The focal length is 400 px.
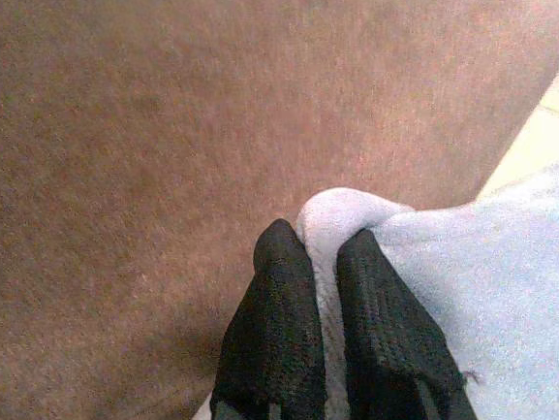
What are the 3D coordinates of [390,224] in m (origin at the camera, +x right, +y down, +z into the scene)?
(0.028, 0.004, 0.100)

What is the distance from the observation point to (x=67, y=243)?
0.416 feet

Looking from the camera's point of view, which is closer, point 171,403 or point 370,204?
point 370,204

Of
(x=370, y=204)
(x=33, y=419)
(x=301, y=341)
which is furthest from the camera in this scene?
(x=33, y=419)

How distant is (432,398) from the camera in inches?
2.21

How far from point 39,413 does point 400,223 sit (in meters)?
0.117

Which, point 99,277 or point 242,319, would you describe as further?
point 99,277

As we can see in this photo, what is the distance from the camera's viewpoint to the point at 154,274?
133 millimetres

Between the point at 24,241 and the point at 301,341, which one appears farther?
the point at 24,241

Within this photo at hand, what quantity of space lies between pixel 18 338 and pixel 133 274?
3.6cm

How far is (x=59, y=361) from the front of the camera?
0.399 ft

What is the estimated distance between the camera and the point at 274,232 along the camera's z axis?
0.298 ft

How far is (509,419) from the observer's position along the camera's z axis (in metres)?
0.078

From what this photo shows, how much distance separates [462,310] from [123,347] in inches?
3.96

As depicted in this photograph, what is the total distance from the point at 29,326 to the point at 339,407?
0.099 m

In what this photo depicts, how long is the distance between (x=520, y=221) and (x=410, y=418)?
8.2 centimetres

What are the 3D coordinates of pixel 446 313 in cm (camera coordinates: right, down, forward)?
(3.7, 2.3, 8.7)

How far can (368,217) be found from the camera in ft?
0.308

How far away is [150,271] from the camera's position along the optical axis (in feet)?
0.435

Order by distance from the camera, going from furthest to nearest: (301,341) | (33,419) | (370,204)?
(33,419) > (370,204) > (301,341)

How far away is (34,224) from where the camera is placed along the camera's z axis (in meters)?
0.125

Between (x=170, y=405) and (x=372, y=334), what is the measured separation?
0.098 meters

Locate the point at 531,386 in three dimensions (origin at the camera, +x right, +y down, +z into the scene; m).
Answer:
(0.052, 0.036, 0.081)
